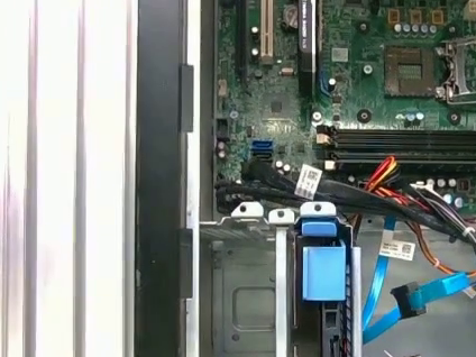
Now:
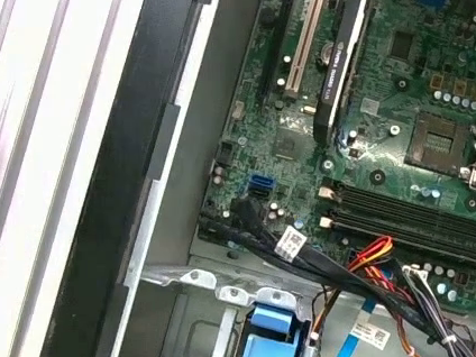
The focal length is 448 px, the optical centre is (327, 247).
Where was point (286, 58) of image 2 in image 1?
[254, 29]
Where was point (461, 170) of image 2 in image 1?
[437, 90]
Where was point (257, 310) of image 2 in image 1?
[304, 224]
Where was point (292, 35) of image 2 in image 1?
[253, 8]
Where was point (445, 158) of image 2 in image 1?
[419, 84]
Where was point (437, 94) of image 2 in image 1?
[397, 28]
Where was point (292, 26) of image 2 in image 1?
[250, 0]
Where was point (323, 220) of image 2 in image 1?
[328, 163]
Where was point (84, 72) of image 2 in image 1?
[71, 92]
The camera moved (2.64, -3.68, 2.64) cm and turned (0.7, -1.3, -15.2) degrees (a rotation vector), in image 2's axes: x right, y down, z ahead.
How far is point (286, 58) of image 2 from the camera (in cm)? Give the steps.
In image 1: (254, 29)
Lens distortion: small
Without the rotation = (254, 29) rotated by (-0.7, 1.3, 15.2) degrees = (323, 26)
Parallax in x = 323 - 286 = 37 px
Pixels from centre = 323 - 327 = -4 px
Depth = (focal length * move right - pixels from centre * move ahead) / parallax = (448 * 2.64 - (-4) * 2.64) / 37 = (1182.72 - (-10.56)) / 37 = 1193.28 / 37 = 32.3 cm
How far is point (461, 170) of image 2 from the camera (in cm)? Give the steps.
In image 1: (437, 90)
Lens distortion: small
Without the rotation = (437, 90) rotated by (-0.7, 1.3, 15.2) degrees = (484, 131)
Parallax in y = 131 - 170 = -39 px
Pixels from centre = 131 - 247 = -116 px
Depth = (focal length * move down - pixels from centre * move ahead) / parallax = (448 * (-3.68) - (-116) * 2.64) / (-39) = (-1648.64 - (-306.24)) / (-39) = -1342.4 / (-39) = 34.4 cm
